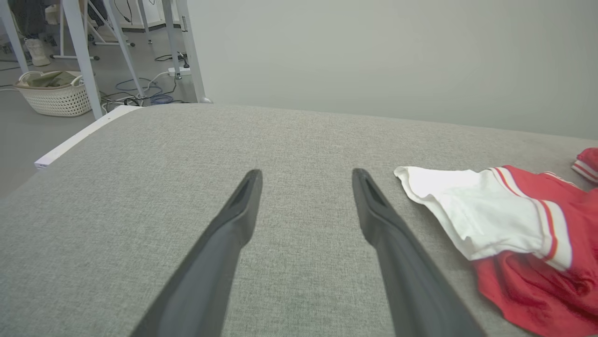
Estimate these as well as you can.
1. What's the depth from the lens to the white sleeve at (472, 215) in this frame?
0.177 m
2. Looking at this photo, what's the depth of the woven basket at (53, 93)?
0.940 m
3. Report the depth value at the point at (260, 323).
0.146 m
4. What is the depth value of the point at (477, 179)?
0.251 m
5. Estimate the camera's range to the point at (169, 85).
1.374 m
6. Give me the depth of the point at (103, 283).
0.158 m
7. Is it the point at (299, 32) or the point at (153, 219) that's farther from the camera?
the point at (299, 32)
